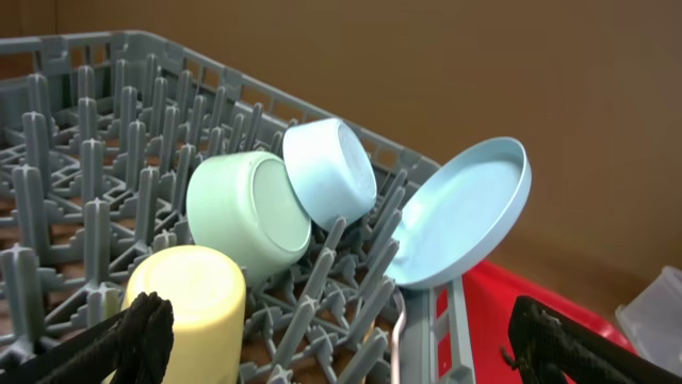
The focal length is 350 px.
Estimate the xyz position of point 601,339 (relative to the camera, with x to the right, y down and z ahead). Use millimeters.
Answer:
(51, 29, 68)

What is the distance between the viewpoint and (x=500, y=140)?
347mm

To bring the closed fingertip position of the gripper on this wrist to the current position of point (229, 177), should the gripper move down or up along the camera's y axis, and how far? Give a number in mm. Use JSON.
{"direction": "up", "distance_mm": 45}

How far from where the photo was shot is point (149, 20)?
577 mm

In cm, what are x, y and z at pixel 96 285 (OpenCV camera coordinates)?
(-18.3, 6.9, 25.5)

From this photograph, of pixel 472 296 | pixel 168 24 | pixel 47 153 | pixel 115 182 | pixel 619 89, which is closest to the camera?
pixel 47 153

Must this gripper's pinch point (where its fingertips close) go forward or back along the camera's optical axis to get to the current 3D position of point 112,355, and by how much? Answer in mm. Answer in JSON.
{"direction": "back", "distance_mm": 24}

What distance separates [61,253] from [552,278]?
63.7cm

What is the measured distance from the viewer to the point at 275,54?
1.885 ft

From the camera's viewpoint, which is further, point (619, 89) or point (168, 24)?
point (168, 24)

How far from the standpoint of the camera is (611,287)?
606 mm

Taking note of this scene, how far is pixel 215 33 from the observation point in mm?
572

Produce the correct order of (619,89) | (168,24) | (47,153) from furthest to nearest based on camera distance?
(168,24) → (619,89) → (47,153)

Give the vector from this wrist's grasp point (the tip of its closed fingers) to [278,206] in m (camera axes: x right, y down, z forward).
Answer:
(-0.051, -0.023, 0.187)

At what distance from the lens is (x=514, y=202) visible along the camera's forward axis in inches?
10.49

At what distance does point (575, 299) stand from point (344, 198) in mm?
453

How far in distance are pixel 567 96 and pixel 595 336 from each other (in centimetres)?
59.4

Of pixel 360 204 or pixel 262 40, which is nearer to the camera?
pixel 360 204

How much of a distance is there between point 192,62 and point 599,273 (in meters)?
0.78

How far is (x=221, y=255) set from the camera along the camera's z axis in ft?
0.65

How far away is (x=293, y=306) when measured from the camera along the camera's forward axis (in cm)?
30.9

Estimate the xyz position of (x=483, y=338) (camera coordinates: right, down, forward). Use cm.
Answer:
(15.8, 16.2, 38.3)

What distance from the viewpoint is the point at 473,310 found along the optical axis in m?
0.42

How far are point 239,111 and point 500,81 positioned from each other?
0.41m

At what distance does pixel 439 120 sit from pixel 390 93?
3.76 inches

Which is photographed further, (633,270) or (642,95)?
(633,270)

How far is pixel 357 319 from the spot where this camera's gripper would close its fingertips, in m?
0.22
